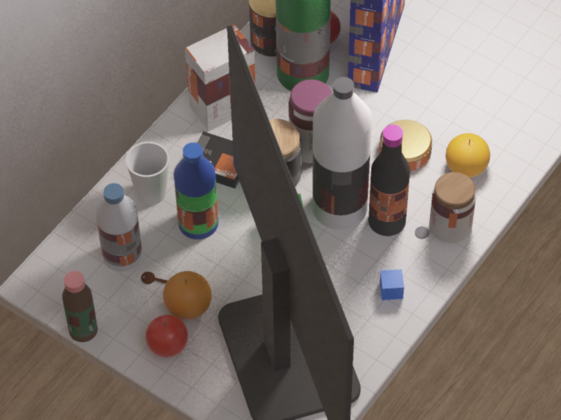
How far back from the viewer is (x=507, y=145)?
3.04 metres

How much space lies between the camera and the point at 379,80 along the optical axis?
3.09 meters

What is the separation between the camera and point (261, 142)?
2543 millimetres

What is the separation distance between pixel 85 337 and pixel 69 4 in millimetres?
783

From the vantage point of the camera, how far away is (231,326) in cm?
283.9

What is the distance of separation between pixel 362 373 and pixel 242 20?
140.9 cm

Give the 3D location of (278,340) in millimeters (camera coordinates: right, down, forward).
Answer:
(-4, 190, 2723)

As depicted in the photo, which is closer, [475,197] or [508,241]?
[475,197]

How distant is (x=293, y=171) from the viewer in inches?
116.34

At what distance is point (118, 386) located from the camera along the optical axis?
357.9 centimetres

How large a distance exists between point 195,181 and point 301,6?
13.23 inches

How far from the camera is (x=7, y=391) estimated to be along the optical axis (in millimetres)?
3575

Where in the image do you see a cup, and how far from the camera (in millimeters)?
(149, 171), 2987 millimeters

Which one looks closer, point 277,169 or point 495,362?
point 277,169

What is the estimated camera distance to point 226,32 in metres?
2.98

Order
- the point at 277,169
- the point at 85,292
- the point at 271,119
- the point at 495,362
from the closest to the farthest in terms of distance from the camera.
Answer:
the point at 277,169 → the point at 85,292 → the point at 271,119 → the point at 495,362

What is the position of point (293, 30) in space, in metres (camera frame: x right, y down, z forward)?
(0.021, -0.287, 2.980)

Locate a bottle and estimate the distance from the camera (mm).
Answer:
(79, 308), 2757 mm

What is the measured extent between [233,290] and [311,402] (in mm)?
235
